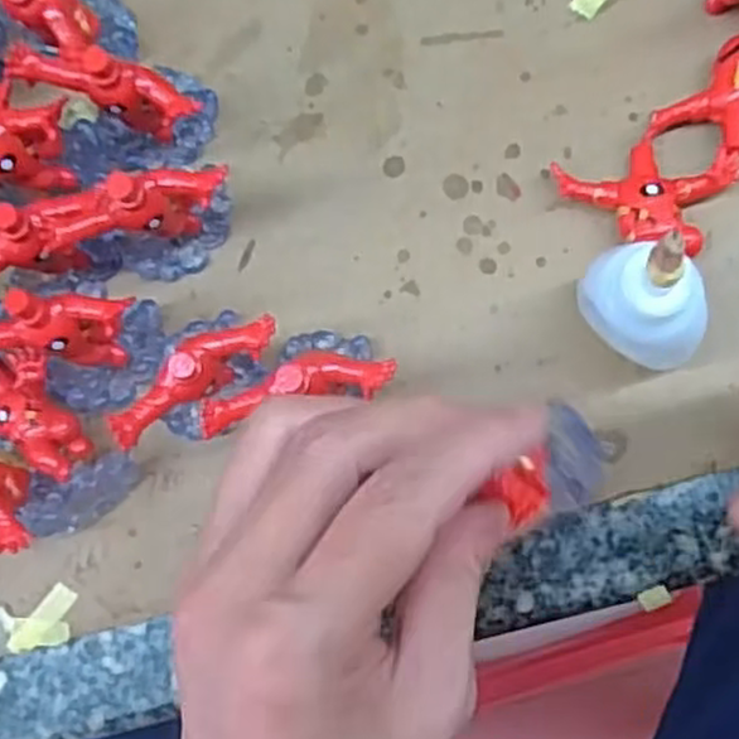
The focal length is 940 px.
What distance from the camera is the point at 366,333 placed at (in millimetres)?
282

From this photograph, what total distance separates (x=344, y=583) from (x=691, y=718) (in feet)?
1.028

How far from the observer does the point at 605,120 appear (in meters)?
0.279

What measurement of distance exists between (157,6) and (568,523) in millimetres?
208

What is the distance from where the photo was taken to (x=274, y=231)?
0.295 metres

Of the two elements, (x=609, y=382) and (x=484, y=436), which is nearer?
(x=484, y=436)

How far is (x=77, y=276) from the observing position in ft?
0.981

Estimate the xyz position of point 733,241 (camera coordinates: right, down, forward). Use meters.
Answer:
(0.104, -0.036, 0.267)

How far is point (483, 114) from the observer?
286 millimetres

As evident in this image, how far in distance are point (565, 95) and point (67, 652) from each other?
0.228 metres

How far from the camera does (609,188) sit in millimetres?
266

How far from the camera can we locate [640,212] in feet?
0.851

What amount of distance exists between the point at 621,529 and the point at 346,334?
99 mm

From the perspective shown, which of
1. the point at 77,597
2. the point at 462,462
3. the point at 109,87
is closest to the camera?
the point at 462,462

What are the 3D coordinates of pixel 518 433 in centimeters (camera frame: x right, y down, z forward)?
(3.2, 1.4, 19.9)

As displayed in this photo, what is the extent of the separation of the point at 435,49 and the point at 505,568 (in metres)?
0.157

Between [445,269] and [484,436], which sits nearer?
[484,436]

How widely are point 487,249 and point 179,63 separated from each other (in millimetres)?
114

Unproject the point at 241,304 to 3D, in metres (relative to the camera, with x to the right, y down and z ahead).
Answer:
(-0.039, -0.020, 0.291)

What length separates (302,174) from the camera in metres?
0.295

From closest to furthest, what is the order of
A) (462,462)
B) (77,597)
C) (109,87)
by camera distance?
(462,462) < (109,87) < (77,597)

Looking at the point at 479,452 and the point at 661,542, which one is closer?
the point at 479,452

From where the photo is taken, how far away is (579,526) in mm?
269
